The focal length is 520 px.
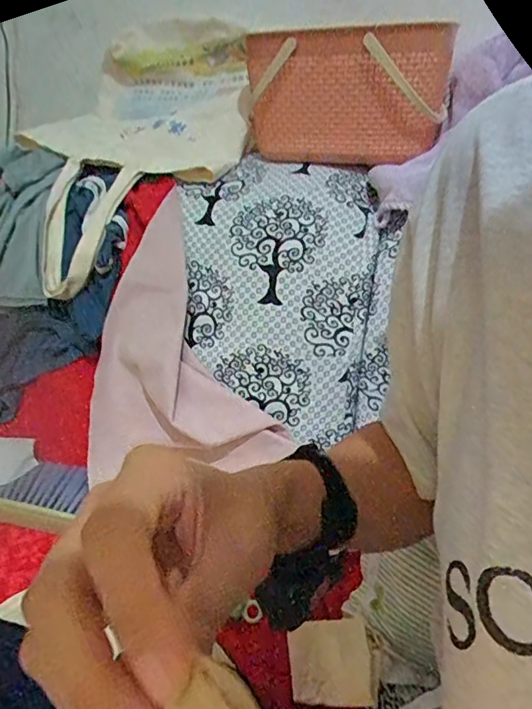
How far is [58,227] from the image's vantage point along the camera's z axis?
0.733 meters

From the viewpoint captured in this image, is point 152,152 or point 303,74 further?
point 152,152

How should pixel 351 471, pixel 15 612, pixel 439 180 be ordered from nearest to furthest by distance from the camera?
pixel 439 180 < pixel 351 471 < pixel 15 612

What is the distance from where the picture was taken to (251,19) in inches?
27.83

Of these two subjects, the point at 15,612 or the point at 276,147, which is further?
the point at 276,147

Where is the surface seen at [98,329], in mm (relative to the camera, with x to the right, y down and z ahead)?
(-229, -35, 705)

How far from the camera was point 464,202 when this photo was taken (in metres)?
0.255

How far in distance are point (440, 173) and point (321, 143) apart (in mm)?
459

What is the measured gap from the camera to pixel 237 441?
2.017 ft

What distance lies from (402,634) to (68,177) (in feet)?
2.325

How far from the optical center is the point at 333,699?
47.1cm

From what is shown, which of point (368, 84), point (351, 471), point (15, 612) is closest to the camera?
point (351, 471)

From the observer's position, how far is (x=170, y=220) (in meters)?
0.696

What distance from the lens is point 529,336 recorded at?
0.215 meters

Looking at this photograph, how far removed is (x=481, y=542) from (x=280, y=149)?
2.032 ft

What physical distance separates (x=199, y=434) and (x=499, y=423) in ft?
1.434

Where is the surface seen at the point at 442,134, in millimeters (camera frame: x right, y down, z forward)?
(251, -313, 735)

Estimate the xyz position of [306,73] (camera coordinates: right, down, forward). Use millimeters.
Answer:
(50, -353, 650)

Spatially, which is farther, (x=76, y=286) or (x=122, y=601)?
(x=76, y=286)

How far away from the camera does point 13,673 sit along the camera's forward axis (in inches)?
16.58

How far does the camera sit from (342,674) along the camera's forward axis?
1.591 feet

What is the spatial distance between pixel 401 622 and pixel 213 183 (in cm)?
58.4

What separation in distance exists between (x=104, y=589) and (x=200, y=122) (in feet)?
2.395
